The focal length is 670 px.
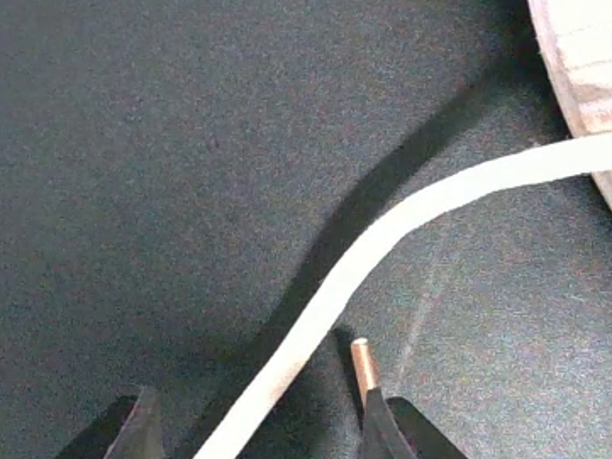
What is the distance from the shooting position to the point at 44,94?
0.343ft

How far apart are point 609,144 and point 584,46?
1.5cm

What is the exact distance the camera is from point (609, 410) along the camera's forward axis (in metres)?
0.12

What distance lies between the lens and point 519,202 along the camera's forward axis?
0.12 metres

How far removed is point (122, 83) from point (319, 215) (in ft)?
0.13

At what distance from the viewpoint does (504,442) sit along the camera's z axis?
11.5 cm

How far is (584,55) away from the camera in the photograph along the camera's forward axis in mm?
96

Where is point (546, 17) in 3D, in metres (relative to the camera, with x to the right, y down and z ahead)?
(0.036, -0.032, 0.100)

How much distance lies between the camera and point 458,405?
0.374 feet

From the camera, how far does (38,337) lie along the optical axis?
10.5cm

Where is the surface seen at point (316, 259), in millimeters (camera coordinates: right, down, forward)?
(1, 5, 111)

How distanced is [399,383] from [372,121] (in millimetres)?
44

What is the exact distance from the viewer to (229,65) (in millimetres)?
108

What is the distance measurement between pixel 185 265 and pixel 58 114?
1.26 inches

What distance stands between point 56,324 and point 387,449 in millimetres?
57

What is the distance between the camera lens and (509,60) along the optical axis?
114mm

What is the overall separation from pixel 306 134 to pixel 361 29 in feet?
0.07

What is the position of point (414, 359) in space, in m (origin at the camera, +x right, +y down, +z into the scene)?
(0.018, 0.021, 0.113)
